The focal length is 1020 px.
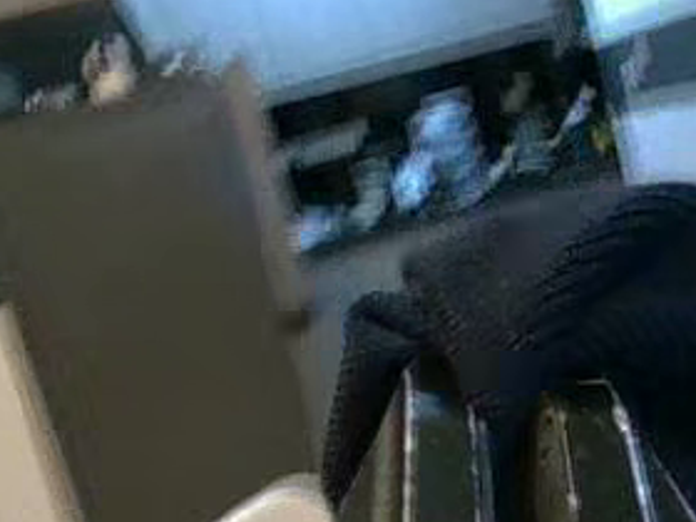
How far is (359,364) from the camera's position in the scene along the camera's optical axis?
107mm

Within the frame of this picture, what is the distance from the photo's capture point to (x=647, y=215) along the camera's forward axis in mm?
109

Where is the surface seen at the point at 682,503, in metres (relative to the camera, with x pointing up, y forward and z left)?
(-0.020, 0.081, -0.027)

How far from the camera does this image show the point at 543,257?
0.105 metres

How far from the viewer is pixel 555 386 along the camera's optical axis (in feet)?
0.312

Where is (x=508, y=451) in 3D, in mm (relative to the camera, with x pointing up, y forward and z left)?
(-17, 93, -15)

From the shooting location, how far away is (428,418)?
0.292 ft

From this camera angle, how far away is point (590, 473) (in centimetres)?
8.2

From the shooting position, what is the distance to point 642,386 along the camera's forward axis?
0.101 metres

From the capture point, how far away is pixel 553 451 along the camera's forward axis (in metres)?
0.087

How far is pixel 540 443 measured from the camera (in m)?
0.090
